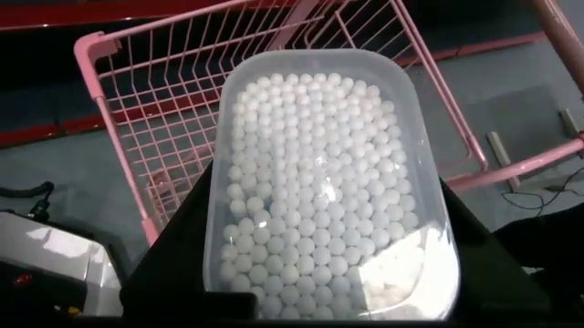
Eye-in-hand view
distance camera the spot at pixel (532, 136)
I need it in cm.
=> 168.5 centimeters
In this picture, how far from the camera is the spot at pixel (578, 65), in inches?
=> 15.1 inches
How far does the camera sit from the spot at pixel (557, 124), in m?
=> 1.777 meters
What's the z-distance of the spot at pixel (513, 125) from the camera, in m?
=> 1.659 meters
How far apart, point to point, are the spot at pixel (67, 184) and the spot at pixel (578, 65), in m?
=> 1.284 meters
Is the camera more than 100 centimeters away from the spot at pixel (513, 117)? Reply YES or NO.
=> YES
